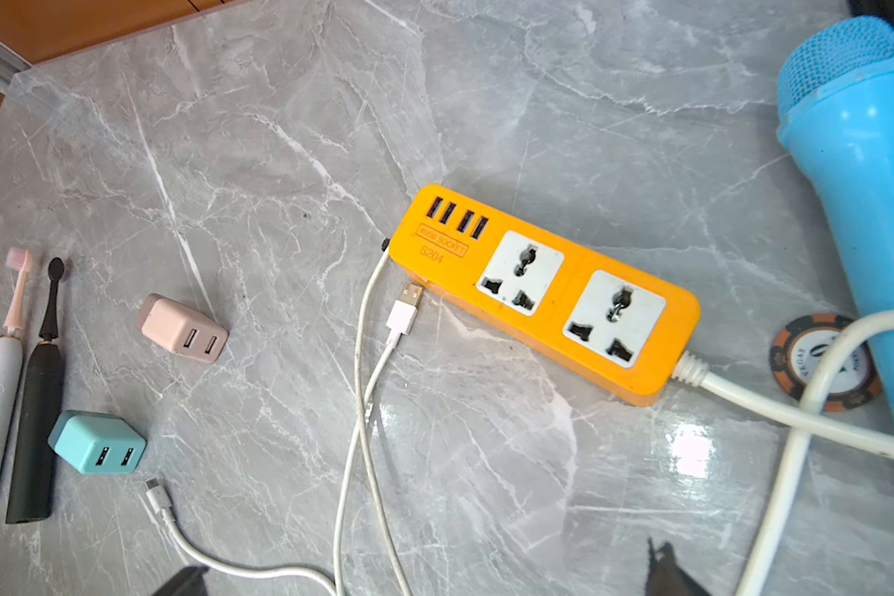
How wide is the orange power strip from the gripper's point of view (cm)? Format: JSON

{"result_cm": 5.2}

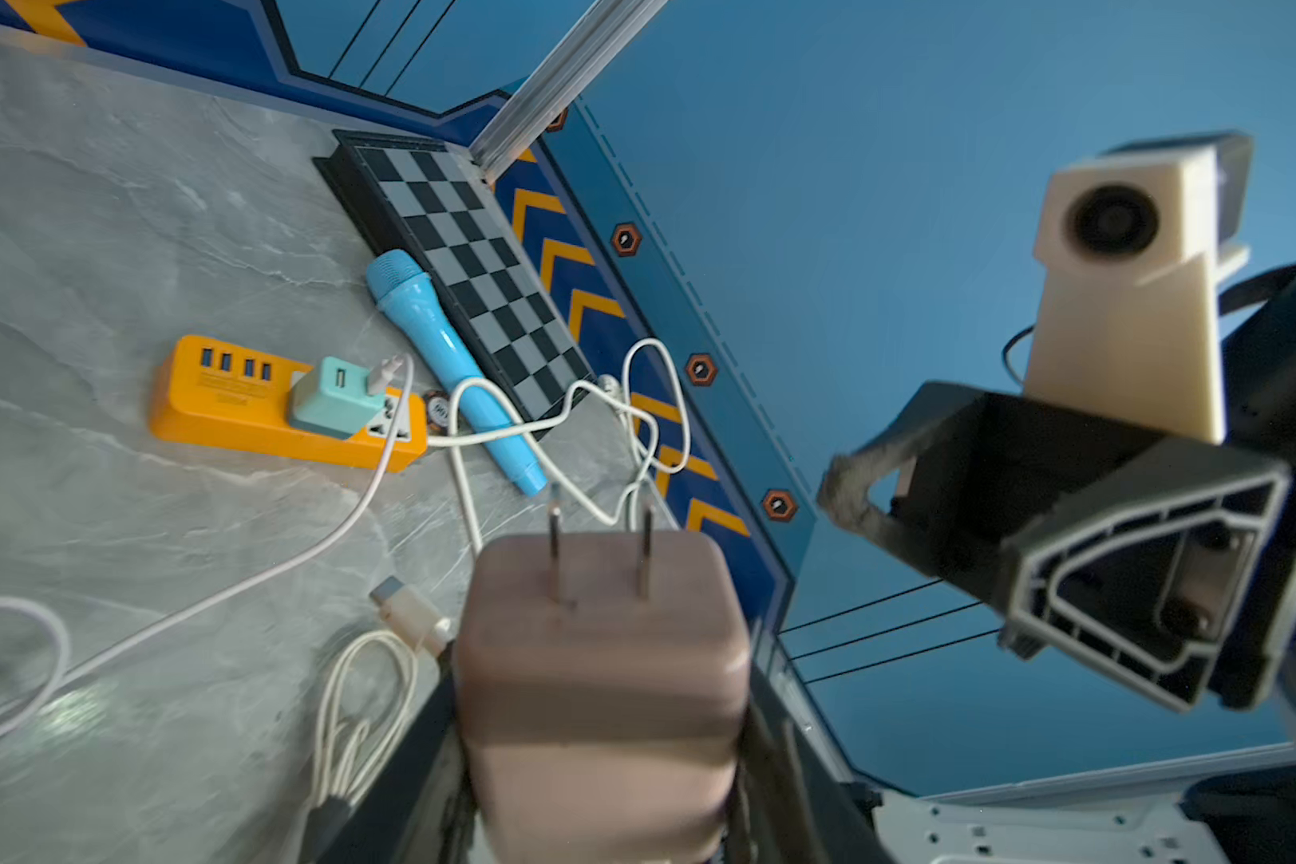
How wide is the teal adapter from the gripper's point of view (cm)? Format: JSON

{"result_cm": 5.4}

